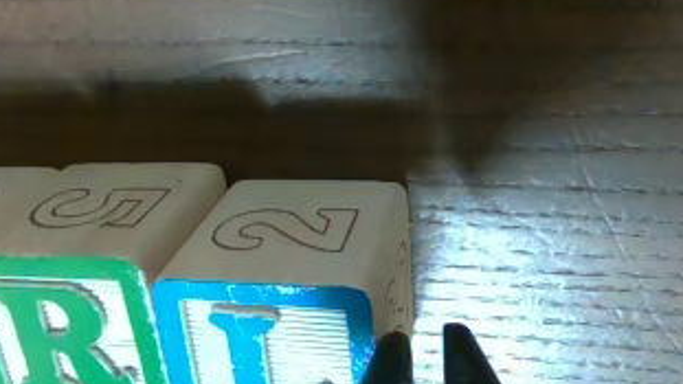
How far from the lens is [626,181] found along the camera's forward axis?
0.107m

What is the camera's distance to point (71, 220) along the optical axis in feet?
0.358

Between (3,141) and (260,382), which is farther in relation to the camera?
(3,141)

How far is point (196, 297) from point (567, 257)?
5.9cm

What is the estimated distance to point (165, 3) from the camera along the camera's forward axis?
4.38 inches

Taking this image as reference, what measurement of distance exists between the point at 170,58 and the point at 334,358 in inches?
2.16

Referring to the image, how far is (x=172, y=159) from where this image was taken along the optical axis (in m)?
0.124

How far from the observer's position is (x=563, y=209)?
0.112 m

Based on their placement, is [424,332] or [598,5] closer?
[598,5]

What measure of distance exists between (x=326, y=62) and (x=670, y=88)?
0.052 meters

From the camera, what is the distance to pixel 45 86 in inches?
4.84

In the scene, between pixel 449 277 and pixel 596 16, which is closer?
pixel 596 16

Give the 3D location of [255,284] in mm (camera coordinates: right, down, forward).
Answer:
(-10, 11, 92)

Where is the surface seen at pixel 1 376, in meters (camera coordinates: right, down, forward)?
(-0.049, 0.026, 0.110)

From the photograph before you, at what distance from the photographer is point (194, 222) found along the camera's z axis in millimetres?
111

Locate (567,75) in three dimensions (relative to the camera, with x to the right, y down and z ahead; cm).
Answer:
(3.3, -1.7, 10.2)

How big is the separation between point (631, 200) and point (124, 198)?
79 mm

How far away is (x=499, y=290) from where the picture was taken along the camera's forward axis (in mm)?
121

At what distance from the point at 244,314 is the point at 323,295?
0.011 metres

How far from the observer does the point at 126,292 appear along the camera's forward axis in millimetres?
99

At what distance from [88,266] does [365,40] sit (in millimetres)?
50
